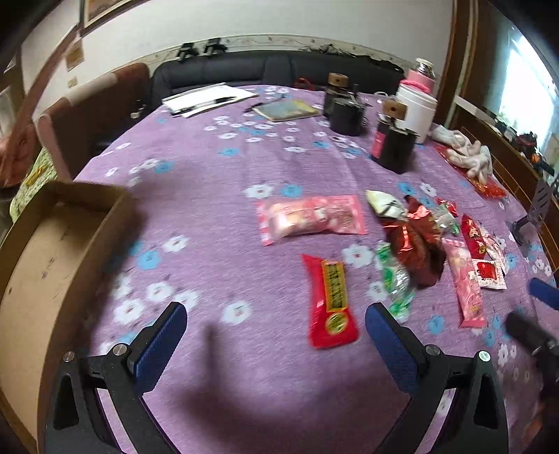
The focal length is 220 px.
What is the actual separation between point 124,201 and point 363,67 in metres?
1.50

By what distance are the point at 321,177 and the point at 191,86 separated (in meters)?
1.36

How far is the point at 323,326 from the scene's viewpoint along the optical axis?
0.375 ft

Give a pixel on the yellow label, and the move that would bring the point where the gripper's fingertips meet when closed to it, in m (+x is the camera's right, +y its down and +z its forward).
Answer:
[332, 304], offset (0.033, 0.002, -0.011)

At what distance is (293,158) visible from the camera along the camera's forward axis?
23.5cm

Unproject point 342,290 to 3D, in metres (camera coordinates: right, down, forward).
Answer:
(0.040, 0.030, 0.123)

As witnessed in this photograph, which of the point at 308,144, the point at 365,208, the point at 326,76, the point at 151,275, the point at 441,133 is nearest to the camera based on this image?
the point at 151,275

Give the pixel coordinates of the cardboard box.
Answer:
[31,251]

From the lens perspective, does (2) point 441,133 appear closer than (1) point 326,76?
Yes

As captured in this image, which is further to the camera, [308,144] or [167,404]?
[308,144]

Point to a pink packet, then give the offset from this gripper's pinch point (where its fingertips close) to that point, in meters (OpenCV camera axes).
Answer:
(310, 218), offset (0.026, -0.052, 0.030)

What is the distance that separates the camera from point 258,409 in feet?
0.30

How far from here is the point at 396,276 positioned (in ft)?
0.47

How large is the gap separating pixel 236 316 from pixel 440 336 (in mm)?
150

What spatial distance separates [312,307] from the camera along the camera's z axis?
12.8 centimetres

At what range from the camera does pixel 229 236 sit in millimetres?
163

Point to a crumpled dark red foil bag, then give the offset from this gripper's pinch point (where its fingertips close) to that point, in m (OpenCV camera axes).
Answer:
(415, 248), offset (0.100, -0.029, 0.001)

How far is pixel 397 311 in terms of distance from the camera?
0.423 ft

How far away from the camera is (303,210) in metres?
0.16

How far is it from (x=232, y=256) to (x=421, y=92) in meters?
0.43

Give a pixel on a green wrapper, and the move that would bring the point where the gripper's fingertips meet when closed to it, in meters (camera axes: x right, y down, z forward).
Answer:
(394, 286), offset (0.089, -0.001, 0.010)

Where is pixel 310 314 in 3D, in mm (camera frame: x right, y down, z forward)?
(21, 46, 128)
